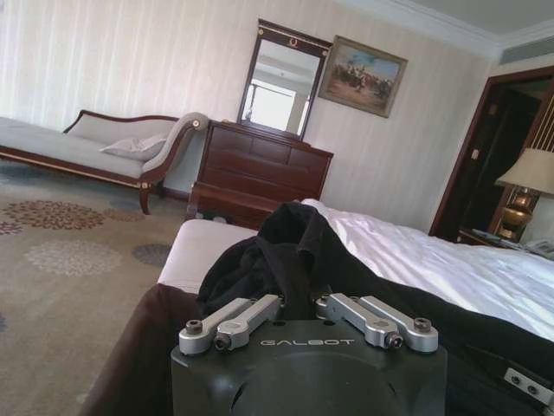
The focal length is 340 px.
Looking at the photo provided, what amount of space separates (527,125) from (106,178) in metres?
4.11

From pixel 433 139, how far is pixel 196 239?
10.887 feet

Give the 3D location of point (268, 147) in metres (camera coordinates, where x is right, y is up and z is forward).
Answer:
(-0.090, 0.581, 3.067)

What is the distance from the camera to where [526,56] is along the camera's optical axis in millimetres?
3237

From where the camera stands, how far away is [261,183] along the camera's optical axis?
10.285ft

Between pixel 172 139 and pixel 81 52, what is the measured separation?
1.34m

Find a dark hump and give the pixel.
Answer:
(290, 255)

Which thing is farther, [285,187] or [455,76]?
[455,76]

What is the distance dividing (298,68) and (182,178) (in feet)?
5.22

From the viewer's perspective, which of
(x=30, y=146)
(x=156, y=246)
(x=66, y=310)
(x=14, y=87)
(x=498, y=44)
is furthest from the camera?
(x=498, y=44)

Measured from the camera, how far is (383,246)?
49.62 inches

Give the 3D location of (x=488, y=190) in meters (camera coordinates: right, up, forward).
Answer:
(2.308, 0.247, 3.737)

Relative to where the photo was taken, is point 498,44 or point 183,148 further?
point 498,44

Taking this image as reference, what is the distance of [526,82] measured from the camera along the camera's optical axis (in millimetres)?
3219

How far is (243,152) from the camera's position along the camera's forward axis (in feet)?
9.99

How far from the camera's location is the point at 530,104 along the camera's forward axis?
138.29 inches

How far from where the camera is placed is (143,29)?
10.153ft

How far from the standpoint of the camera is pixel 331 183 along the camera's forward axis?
12.298ft
